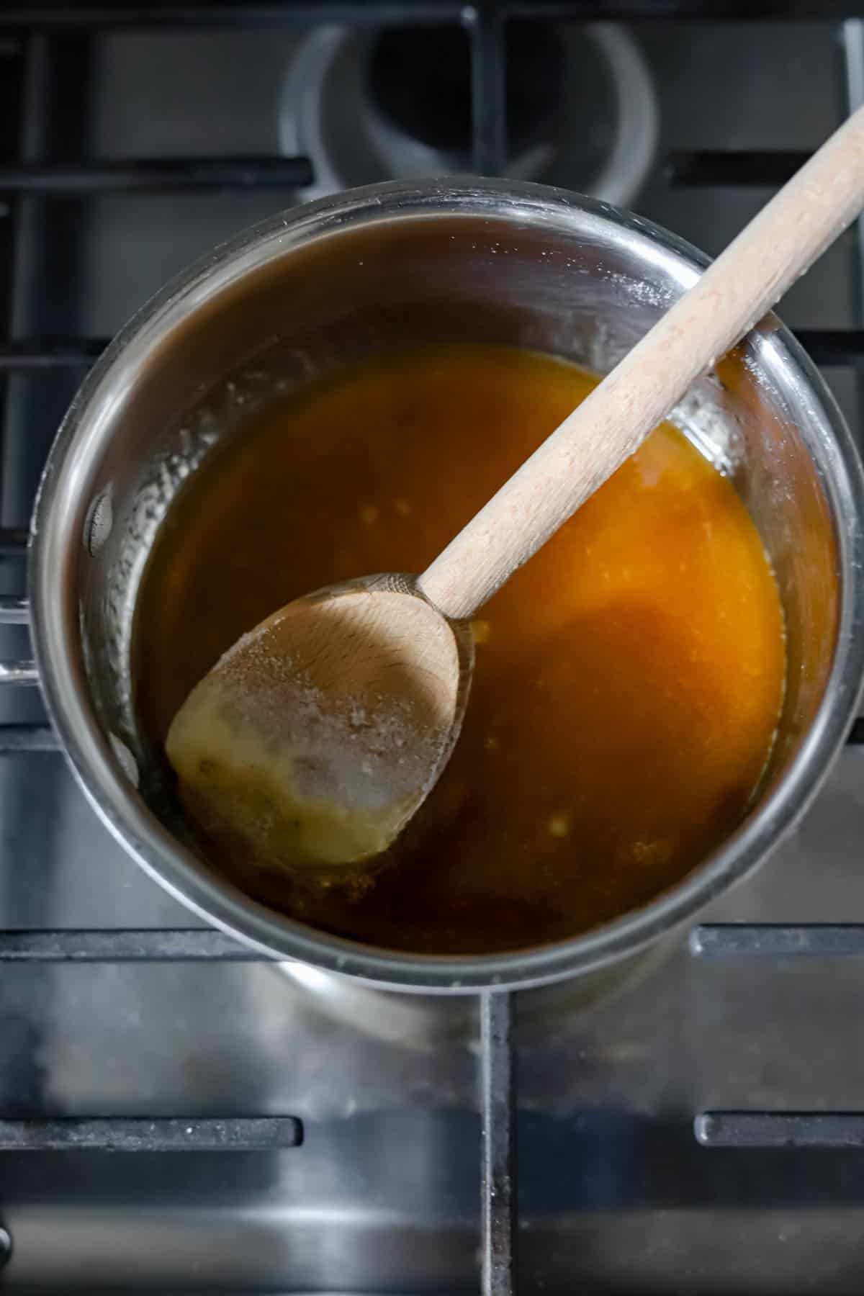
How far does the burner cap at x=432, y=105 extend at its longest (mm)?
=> 100
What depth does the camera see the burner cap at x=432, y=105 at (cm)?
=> 55.5
